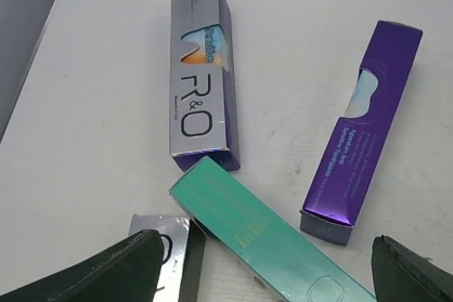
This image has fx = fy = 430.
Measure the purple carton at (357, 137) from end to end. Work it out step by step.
Real size ≈ 19.1 cm
Endpoints: (320, 237), (399, 24)
Size in the image = √((399 - 320)² + (237 - 24)²) = 227 px
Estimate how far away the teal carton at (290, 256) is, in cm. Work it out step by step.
Real size ≈ 4.0 cm
Endpoints: (266, 284), (305, 239)
Size in the image = √((305 - 266)² + (284 - 239)²) = 60 px
Distance from the camera = focal length · real size / size in the image = 430 · 4.0 / 60 = 28.7 cm
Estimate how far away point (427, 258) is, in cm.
32.7
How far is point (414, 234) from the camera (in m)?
0.334
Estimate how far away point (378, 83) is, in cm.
33.6
